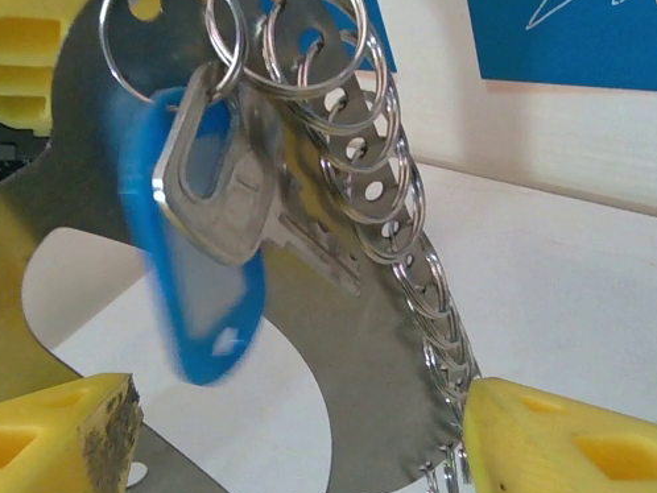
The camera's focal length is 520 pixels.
The lateral and vertical move bringing the gripper in line with the key at x=253, y=169 is 0.8cm to the left and 3.9cm up.
From where the picture was taken, the key at x=253, y=169 is about 9.0cm away.
